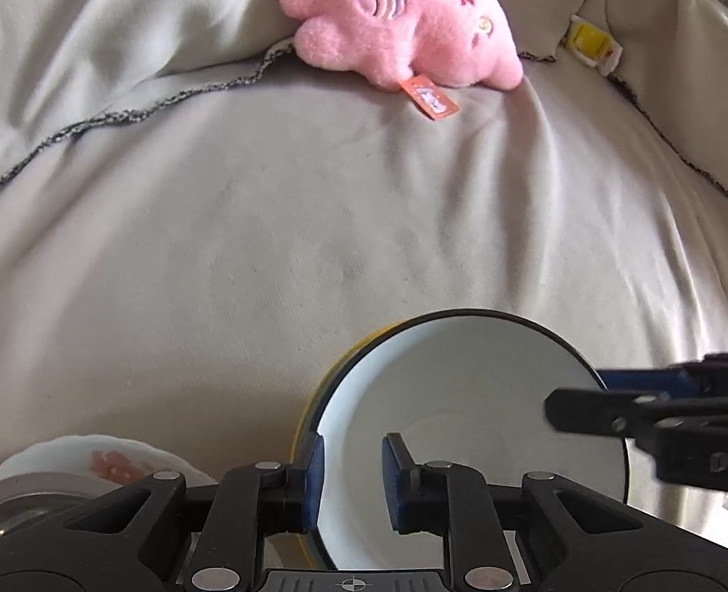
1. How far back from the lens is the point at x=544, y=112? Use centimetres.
43.9 centimetres
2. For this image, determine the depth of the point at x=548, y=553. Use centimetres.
6.7 centimetres
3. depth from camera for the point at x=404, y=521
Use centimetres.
9.7 centimetres
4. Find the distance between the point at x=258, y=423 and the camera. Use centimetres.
24.0 centimetres
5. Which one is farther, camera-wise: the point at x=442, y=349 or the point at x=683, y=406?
the point at x=442, y=349
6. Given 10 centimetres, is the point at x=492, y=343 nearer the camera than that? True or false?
false
